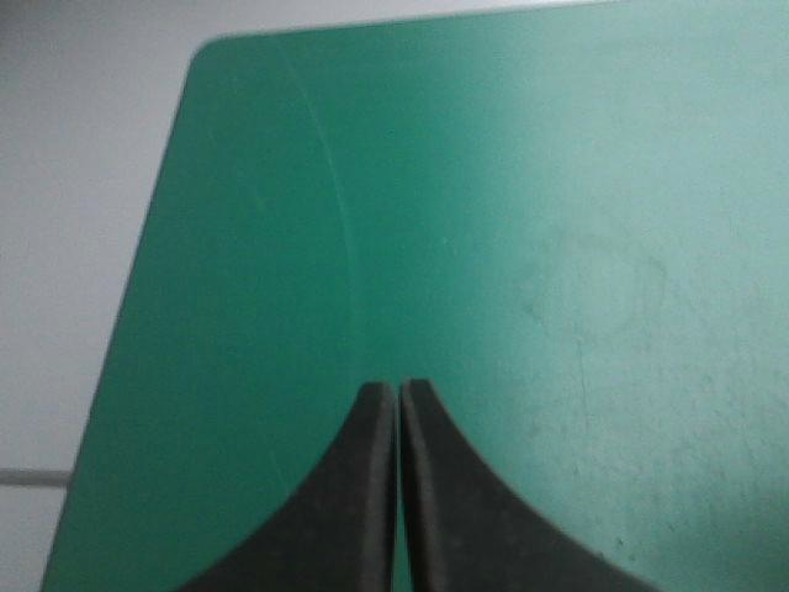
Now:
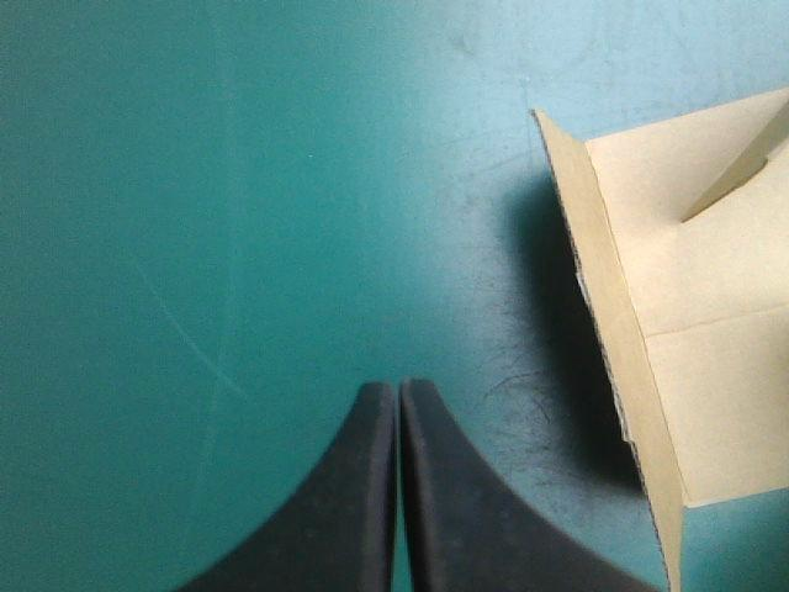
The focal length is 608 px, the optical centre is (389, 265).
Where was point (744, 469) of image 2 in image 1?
out of view
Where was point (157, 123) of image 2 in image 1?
[304, 350]
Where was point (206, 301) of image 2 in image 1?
hidden
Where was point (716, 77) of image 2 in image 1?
[734, 350]
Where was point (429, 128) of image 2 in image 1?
[504, 370]
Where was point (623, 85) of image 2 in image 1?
[658, 350]
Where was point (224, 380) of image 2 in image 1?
hidden
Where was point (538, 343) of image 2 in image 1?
hidden
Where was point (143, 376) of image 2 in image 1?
hidden
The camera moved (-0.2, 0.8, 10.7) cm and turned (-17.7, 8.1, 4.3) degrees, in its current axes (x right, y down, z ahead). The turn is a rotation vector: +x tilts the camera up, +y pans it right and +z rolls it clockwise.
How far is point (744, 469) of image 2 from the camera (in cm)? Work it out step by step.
Match in image 1: out of view, so can't triangulate
Depth by eye ≈ 28.9 cm
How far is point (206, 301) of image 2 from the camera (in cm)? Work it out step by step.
Match in image 1: hidden, so can't triangulate
Depth by eye ≈ 32.0 cm
